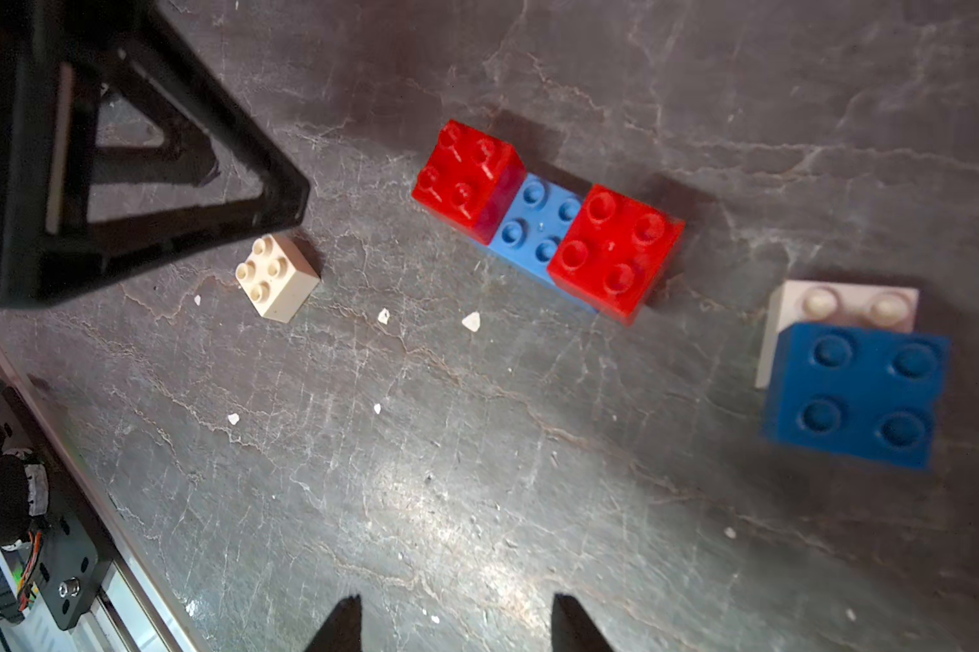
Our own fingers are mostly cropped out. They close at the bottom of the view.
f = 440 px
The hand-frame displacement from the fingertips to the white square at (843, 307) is 11.7 cm right, 4.7 cm up and 6.5 cm forward.
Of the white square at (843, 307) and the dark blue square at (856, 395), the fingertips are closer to the dark blue square.
